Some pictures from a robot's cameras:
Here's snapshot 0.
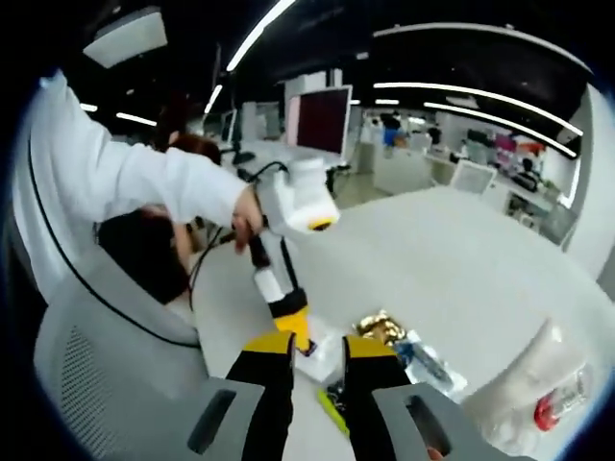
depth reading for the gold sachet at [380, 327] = 26.5 cm
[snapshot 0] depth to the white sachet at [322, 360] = 21.6 cm
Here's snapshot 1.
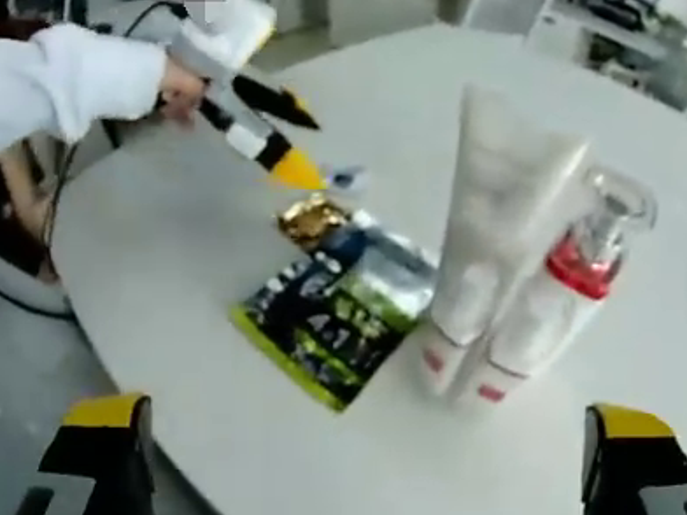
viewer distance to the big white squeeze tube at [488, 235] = 17.4 cm
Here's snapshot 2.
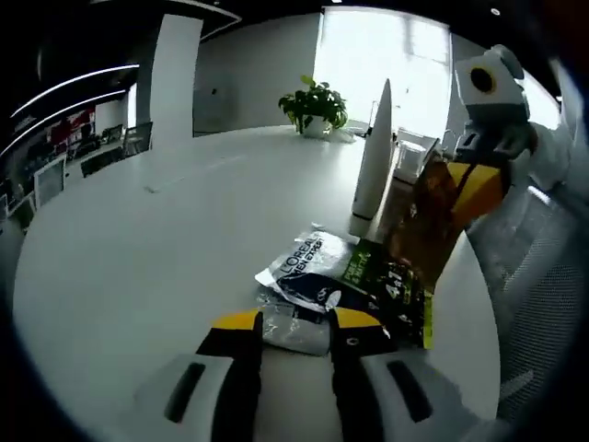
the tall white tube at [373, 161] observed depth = 17.5 cm
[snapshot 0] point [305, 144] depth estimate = 68.2 cm
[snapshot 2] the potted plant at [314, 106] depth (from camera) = 87.8 cm
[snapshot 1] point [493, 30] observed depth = 148.8 cm
